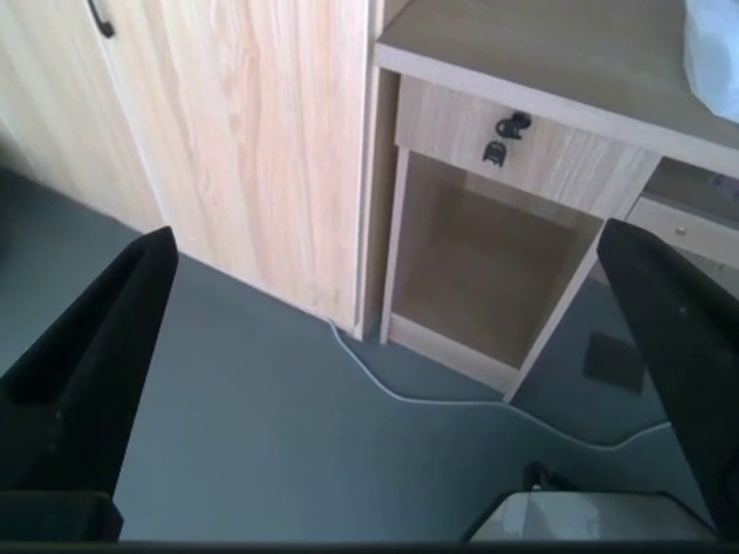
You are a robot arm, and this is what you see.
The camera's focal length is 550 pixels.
Question: Find the depth of the locked drawer at (587, 171).
Answer: 61.9 centimeters

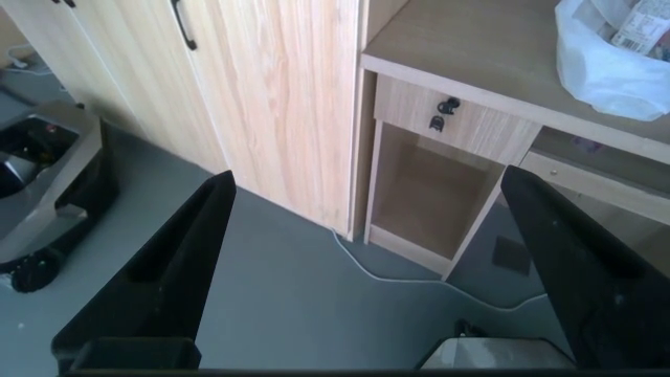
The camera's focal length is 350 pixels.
Question: Find the depth of the locked drawer at (468, 126).
Answer: 62.9 centimeters

